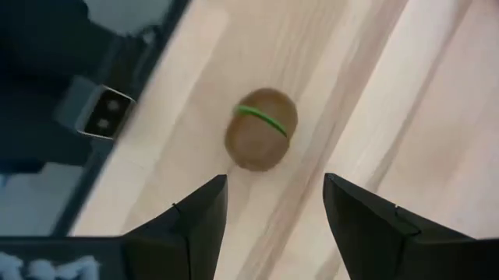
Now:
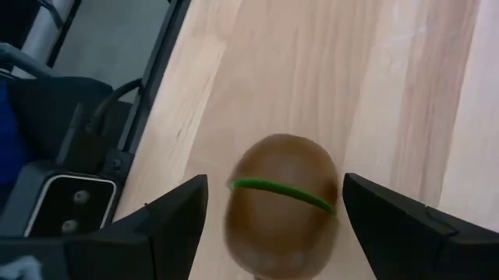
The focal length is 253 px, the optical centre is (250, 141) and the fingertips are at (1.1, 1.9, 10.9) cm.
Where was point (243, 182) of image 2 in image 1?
[245, 109]
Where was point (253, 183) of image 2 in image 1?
[251, 111]
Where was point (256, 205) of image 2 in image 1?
[250, 125]
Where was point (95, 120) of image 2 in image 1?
[126, 53]
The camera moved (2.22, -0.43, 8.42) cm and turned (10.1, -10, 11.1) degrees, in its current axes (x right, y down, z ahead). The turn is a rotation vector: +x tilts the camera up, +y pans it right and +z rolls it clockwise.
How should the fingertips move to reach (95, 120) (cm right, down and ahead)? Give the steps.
Match in image 1: (126, 53)
Lens distortion: small
Without the rotation = (126, 53) rotated by (-10.1, 10, -11.1) degrees = (171, 123)
Parallax in x = 171 - 95 = 76 px
Pixels from centre = 171 - 250 = -79 px
Depth = (focal length × move right - pixels from centre × move ahead) / parallax = (253 × 2.22 - (-79) × 8.42) / 76 = (561.66 - (-665.18)) / 76 = 1226.84 / 76 = 16.1 cm
Right of the camera = (x - centre x) × depth / focal length = (95 - 250) × 16.1 / 253 = -9.9 cm
Down from the camera = (y - centre y) × depth / focal length = (120 - 141) × 16.1 / 253 = -1.3 cm
Offset = (right, down, depth) - fingertips = (-9.9, -1.3, 16.1) - (1.1, 1.9, 10.9) = (-11.0, -3.2, 5.2) cm
Would the fingertips close on that exact spot? no
